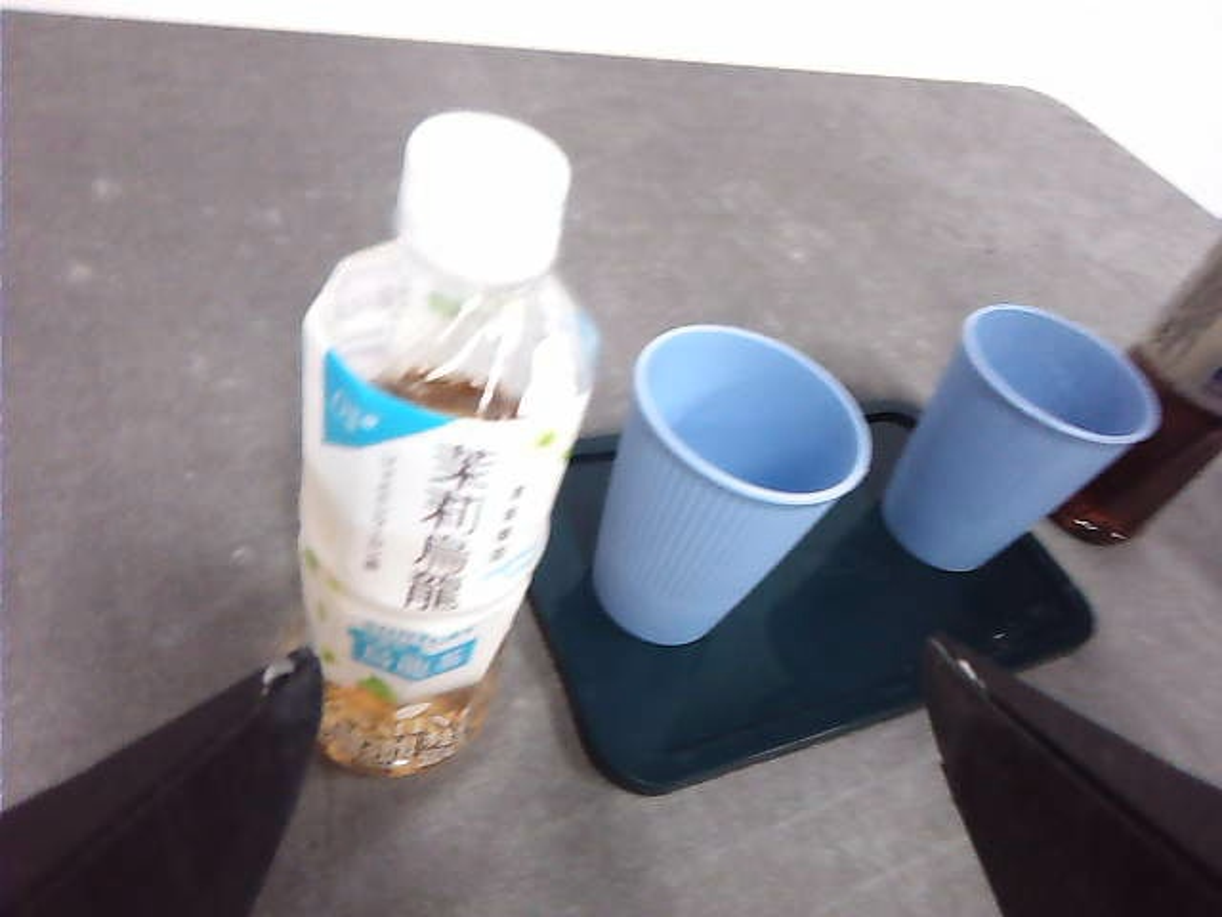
From the image, the width of the white cap @ (485, 180) is estimated at 3.0 cm.
The bottle @ (447, 348) has a width of 6.0 cm.
